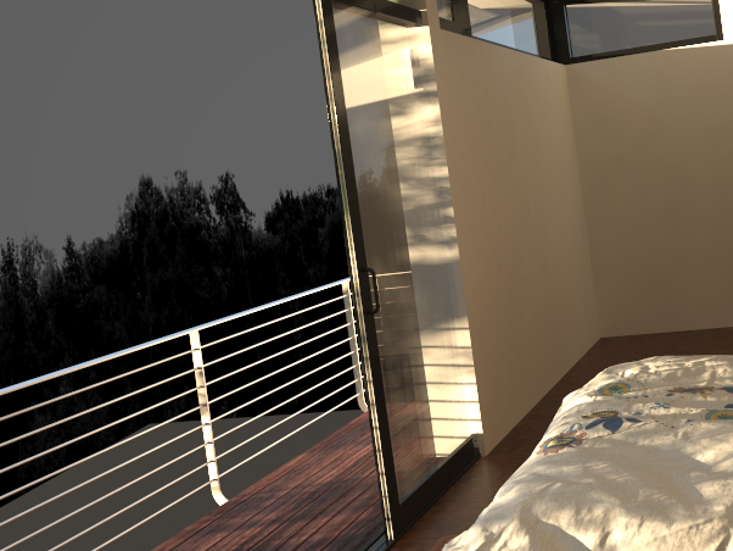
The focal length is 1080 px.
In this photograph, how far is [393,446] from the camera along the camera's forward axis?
4063 mm

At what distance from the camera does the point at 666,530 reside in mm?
2065

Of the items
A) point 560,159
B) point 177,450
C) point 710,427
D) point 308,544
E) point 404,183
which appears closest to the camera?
point 710,427

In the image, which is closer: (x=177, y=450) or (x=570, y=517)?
(x=570, y=517)

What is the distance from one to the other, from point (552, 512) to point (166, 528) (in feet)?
96.3

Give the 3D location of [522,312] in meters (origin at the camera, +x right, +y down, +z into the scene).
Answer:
(0.85, 0.20, 5.79)

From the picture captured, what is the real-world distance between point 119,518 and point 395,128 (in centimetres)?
2932

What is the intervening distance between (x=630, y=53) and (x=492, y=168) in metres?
2.46

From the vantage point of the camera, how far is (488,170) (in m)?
5.46

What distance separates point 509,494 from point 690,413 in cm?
68

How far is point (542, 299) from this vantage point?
6220 mm

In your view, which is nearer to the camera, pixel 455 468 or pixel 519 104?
pixel 455 468

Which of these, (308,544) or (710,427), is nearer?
(710,427)

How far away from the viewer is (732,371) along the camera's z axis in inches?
126

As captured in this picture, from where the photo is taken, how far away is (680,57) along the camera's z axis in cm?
721

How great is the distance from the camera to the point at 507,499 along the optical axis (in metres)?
2.32

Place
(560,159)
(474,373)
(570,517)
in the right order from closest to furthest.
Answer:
(570,517) → (474,373) → (560,159)

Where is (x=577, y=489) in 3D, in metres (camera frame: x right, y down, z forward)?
(0.44, 0.45, 2.24)

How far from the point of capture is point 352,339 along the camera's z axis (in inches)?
252

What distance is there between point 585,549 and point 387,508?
189 cm

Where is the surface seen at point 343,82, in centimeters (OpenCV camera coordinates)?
(-8, -71, 395)

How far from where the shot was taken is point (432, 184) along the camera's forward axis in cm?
474

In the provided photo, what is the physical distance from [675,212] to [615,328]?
940mm
